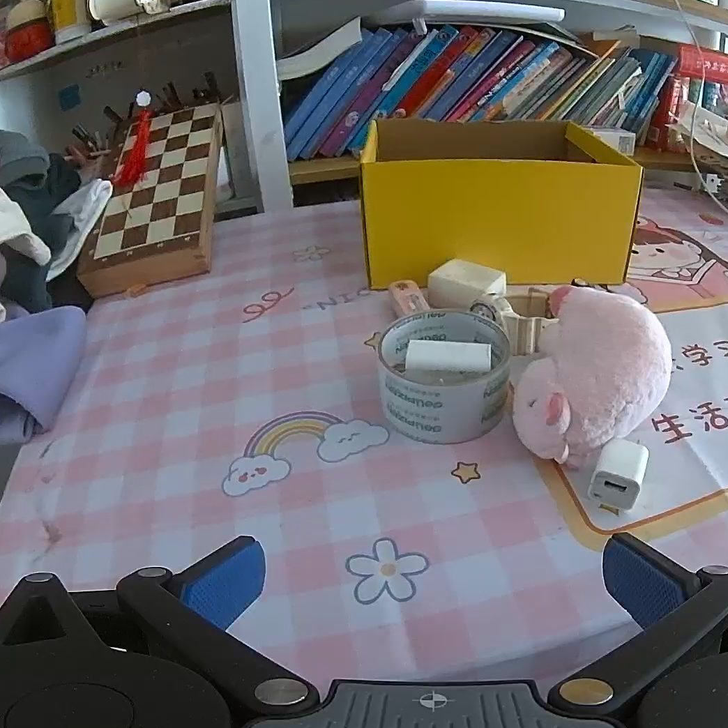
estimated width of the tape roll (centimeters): 7
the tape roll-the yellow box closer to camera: tape roll
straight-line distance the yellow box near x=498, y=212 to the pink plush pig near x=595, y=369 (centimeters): 20
